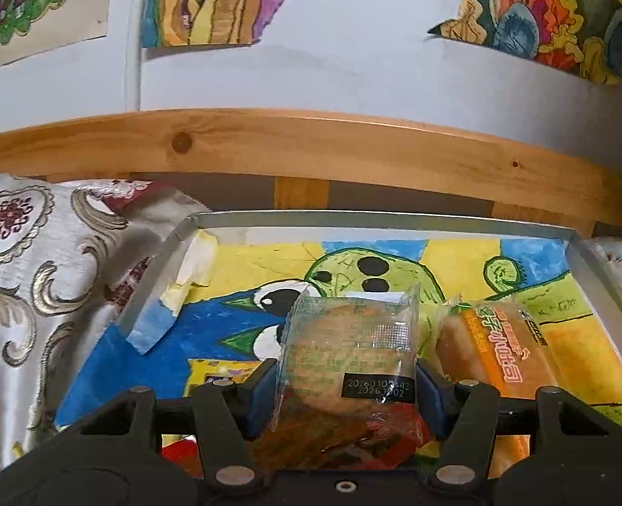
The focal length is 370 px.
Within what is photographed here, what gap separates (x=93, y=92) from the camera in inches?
14.05

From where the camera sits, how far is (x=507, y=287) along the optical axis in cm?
27.1

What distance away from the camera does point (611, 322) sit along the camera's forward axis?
0.217 meters

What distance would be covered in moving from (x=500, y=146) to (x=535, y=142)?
9.9 cm

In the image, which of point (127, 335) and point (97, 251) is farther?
point (97, 251)

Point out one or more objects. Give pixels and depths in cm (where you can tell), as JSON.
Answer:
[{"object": "wooden rail", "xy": [292, 142], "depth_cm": 30.0}, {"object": "orange-labelled bread roll pack", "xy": [493, 358], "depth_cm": 15.4}, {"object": "shallow metal tray", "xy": [161, 258], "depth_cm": 28.5}, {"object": "clear-wrapped snack packet", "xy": [350, 353]}]

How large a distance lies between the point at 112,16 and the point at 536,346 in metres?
0.488

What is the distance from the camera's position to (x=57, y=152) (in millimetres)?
316

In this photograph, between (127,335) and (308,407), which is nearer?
(308,407)

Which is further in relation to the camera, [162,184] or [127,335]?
[162,184]

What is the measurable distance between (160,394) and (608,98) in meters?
0.505

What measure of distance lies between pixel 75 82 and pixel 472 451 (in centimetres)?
49.6

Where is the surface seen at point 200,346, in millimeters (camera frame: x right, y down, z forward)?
(-75, 62, 241)

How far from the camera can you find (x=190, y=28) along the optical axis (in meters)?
0.323

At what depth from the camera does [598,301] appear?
0.782 feet

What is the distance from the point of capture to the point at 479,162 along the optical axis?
0.288 meters

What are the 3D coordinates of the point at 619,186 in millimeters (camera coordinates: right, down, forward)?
(300, -72, 274)

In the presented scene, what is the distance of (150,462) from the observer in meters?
0.057
